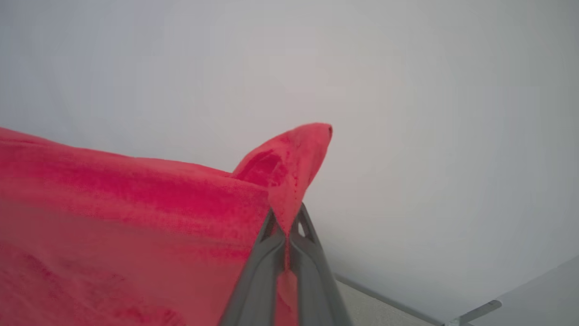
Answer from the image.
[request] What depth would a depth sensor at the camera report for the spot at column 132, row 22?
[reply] The camera is 32.9cm from the spot at column 132, row 22.
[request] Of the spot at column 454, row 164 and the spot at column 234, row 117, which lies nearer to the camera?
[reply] It looks like the spot at column 454, row 164 is nearer.
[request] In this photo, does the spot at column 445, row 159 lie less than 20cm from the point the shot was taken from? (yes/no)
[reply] no
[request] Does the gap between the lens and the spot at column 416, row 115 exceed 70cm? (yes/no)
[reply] no
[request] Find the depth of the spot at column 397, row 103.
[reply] 29.6cm.
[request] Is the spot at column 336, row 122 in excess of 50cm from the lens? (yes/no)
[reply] no
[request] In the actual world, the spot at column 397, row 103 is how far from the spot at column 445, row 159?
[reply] Estimated: 10.9cm.
